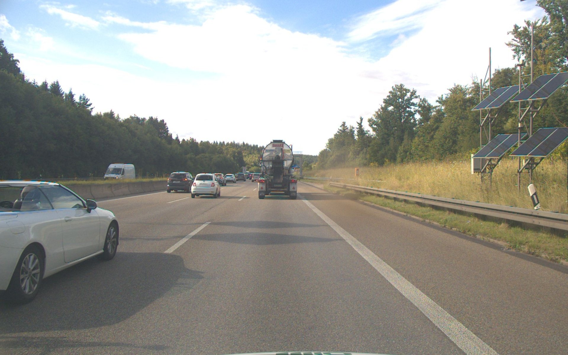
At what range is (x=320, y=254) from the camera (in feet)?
30.3

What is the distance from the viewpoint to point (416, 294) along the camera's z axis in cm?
626

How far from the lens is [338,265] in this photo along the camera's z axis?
8.09 m

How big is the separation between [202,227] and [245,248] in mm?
4077

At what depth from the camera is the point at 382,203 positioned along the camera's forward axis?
23.7 meters

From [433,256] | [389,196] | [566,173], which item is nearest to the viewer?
[433,256]

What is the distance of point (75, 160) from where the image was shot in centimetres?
7759

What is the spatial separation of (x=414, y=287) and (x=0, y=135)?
59.6m

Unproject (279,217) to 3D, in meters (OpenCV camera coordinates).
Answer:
(-0.32, 1.46, 16.99)

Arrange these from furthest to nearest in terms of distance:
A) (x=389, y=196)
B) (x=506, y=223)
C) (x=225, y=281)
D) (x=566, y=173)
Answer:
(x=389, y=196), (x=566, y=173), (x=506, y=223), (x=225, y=281)

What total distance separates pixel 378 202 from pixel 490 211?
12.0 meters

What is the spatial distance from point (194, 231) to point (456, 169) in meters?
21.6

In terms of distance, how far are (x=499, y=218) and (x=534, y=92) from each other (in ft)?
13.0

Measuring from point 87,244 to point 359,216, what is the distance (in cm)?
1195

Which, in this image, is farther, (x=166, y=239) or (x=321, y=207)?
(x=321, y=207)

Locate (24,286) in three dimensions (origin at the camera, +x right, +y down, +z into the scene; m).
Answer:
(-3.06, 1.24, 5.54)

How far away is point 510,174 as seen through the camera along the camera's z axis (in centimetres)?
1812

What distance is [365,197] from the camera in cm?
2859

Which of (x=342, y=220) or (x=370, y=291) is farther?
(x=342, y=220)

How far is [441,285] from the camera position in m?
6.64

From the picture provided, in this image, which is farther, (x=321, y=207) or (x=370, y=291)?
(x=321, y=207)

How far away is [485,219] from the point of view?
1382 centimetres

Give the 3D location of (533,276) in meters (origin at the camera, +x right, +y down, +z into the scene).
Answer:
(3.78, 1.50, 7.37)
